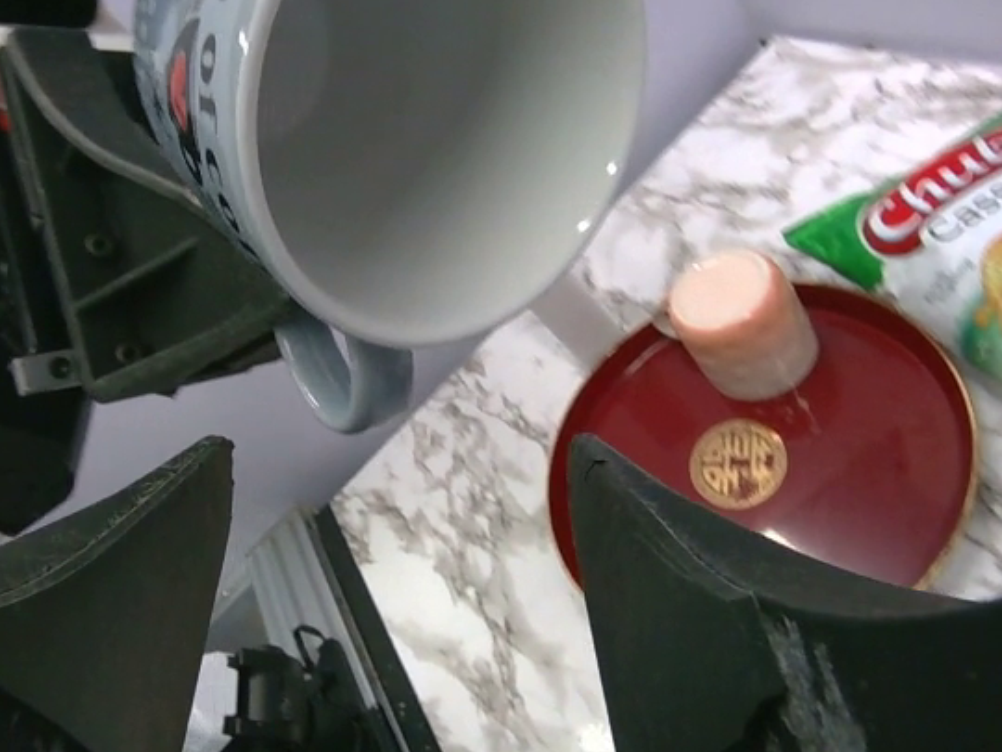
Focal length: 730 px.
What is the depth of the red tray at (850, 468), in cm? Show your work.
Real size ≈ 29.7 cm
Edges: (559, 432), (975, 437)
Size in pixels = √((975 − 559)² + (437 − 432)²) = 416 px
Distance = focal length × real size ÷ size in pixels = 730 × 29.7 ÷ 416 = 52.1 cm
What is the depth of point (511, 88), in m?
0.13
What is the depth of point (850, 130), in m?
0.64
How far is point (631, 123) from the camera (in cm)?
11.2
